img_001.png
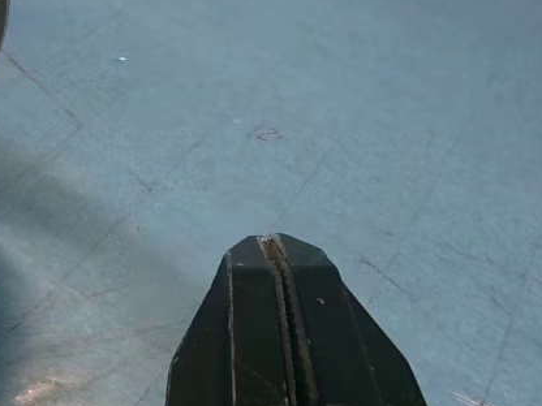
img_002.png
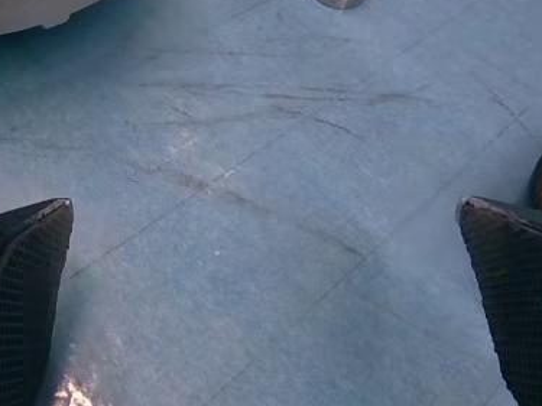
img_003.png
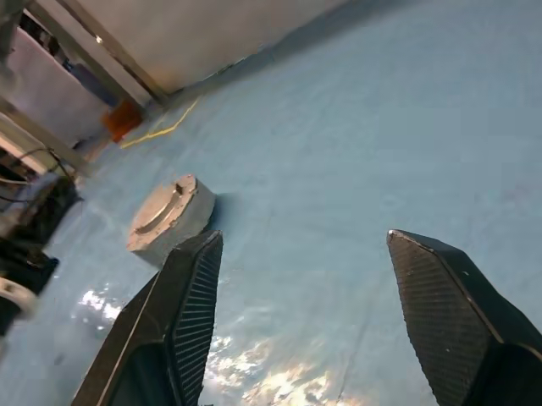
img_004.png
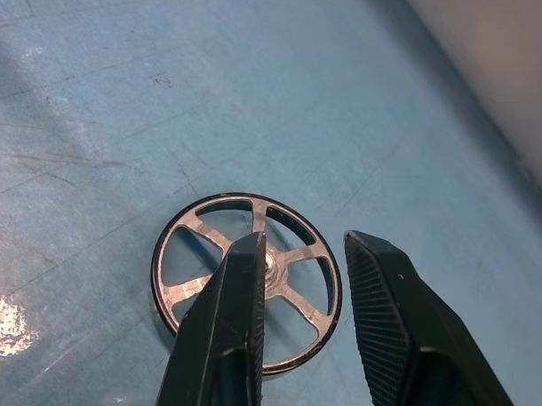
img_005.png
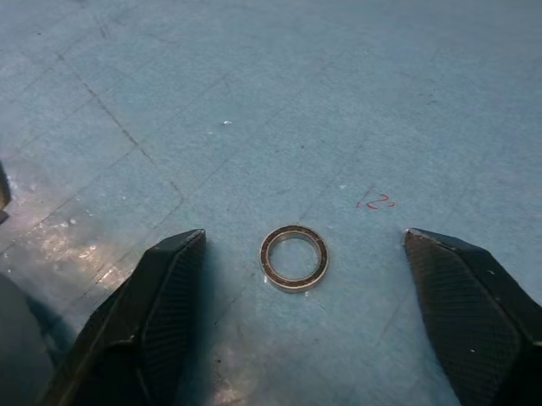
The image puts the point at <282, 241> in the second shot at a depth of 130 mm.
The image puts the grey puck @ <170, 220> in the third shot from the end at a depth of 311 mm.
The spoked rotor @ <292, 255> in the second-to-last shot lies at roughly 154 mm from the camera.
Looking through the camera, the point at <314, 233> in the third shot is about 241 mm away.
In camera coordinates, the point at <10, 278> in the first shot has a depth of 134 mm.
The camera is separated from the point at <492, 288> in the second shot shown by 97 mm.
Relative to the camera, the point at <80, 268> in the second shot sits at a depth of 114 mm.
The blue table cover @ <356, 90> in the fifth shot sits 146 mm from the camera.
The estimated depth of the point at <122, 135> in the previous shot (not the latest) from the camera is 164 mm.
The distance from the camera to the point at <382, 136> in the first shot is 189 mm.
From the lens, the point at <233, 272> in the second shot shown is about 123 mm away.
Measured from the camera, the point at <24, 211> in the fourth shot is 130 mm away.
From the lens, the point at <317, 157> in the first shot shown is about 178 mm away.
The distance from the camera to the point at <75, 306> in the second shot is 110 mm.
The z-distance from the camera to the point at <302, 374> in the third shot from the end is 179 mm.
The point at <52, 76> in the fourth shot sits 156 mm from the camera.
